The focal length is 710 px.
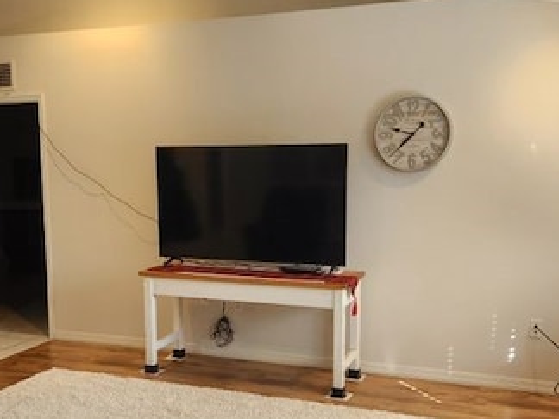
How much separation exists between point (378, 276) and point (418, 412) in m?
1.03

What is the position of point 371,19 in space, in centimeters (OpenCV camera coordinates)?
(59, -122, 480)

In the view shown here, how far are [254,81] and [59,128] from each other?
5.54 feet

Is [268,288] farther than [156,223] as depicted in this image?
No

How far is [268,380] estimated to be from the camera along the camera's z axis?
476cm

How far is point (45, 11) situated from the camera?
5.86m

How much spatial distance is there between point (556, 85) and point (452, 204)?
3.00 ft

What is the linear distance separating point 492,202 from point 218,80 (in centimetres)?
207

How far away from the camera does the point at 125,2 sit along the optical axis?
5648 millimetres

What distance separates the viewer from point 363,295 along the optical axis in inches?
194

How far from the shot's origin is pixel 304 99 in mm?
4973

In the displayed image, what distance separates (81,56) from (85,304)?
77.8 inches

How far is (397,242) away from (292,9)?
1869 mm

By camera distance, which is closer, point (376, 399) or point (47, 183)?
point (376, 399)

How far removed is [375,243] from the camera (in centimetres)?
487

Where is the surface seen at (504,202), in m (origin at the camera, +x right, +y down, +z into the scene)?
(1.41, -0.03, 4.61)

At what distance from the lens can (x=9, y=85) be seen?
5730 mm

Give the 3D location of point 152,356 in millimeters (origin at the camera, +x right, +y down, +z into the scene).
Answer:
(-894, 1033, 4862)

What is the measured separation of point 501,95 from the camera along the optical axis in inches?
180

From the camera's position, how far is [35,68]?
566 cm
